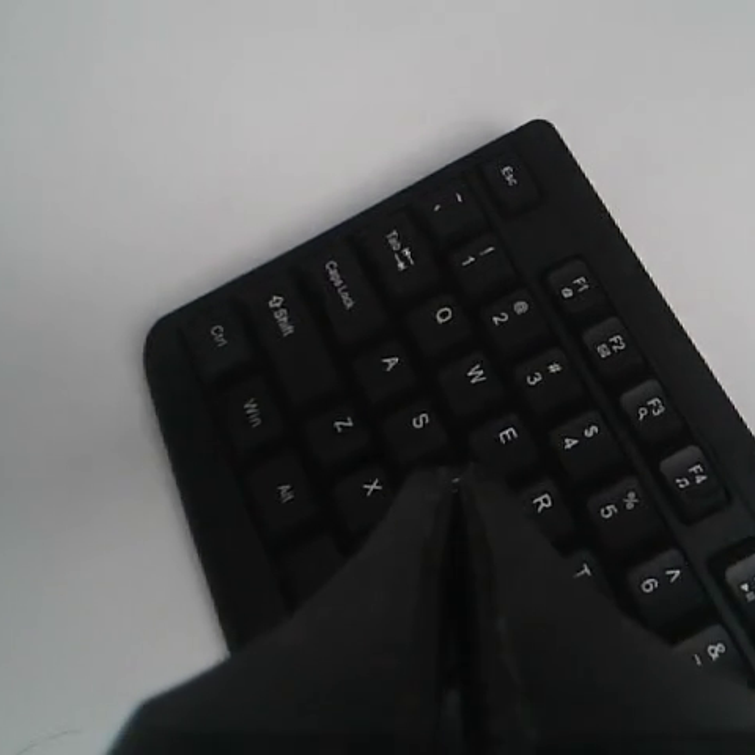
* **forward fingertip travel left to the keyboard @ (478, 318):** 10 cm.
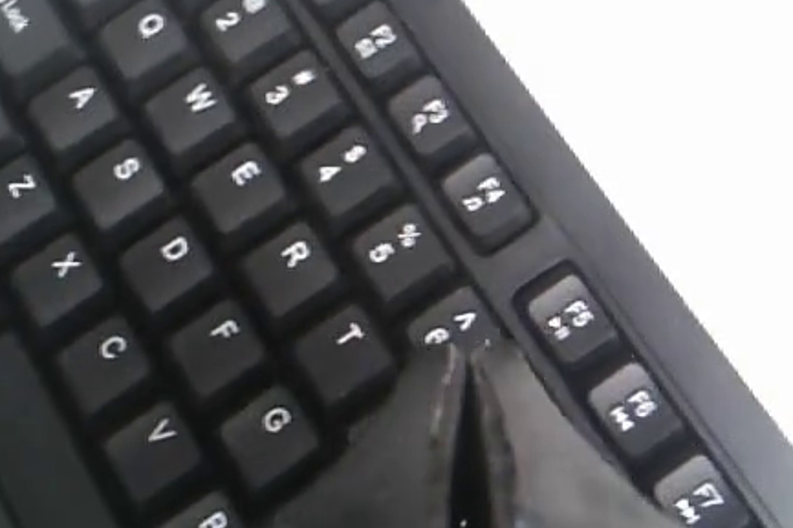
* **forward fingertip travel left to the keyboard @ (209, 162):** 7 cm.
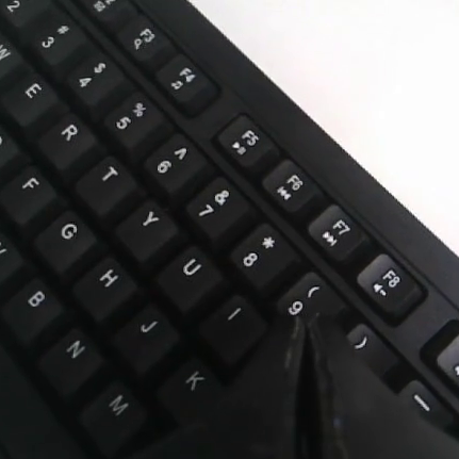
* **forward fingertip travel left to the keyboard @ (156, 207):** 4 cm.
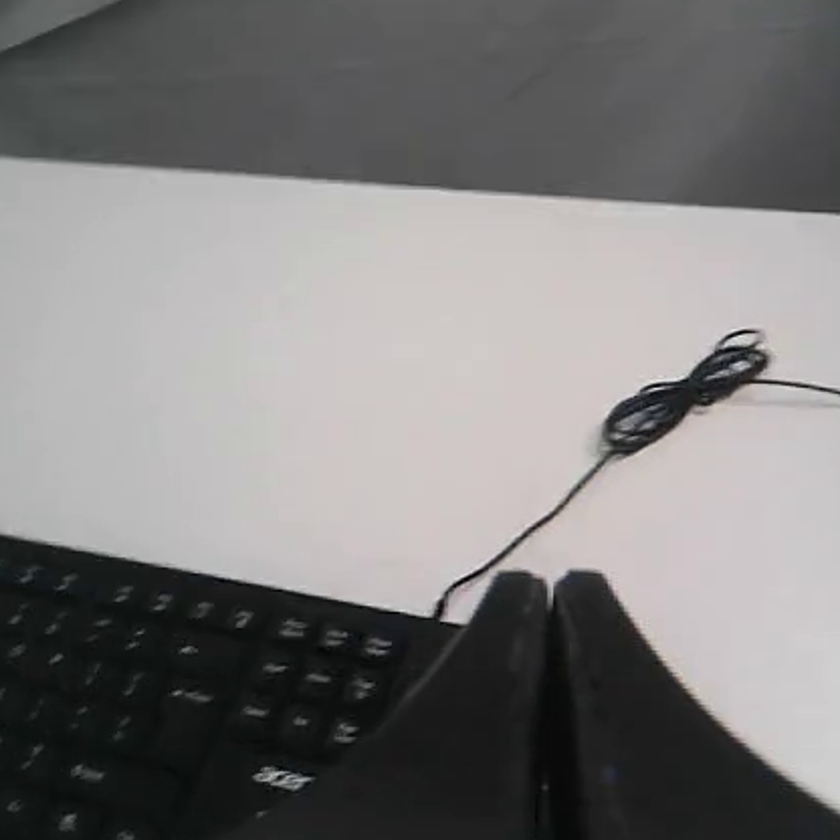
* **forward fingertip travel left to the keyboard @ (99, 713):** 23 cm.
